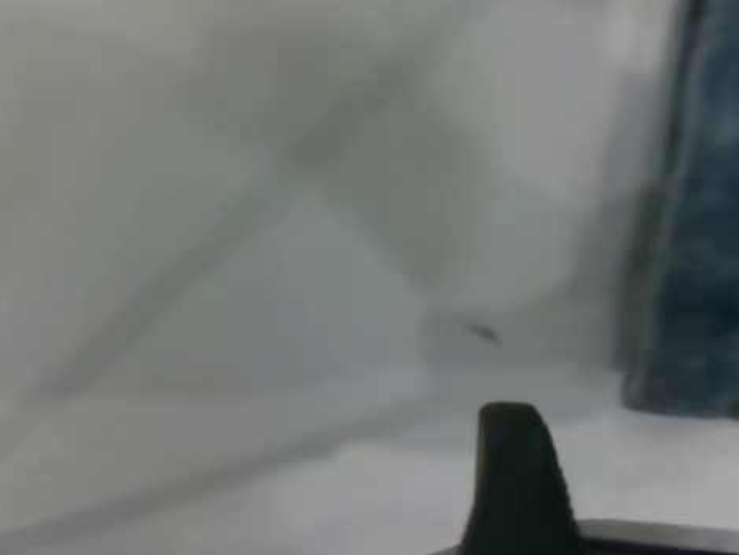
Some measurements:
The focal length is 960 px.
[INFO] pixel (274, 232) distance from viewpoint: 13.2 cm
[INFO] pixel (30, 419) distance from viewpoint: 14.2 cm
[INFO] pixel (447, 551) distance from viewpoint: 16.6 cm
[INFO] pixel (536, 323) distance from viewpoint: 14.5 cm
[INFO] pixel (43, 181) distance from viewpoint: 12.4 cm
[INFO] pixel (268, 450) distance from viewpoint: 15.0 cm
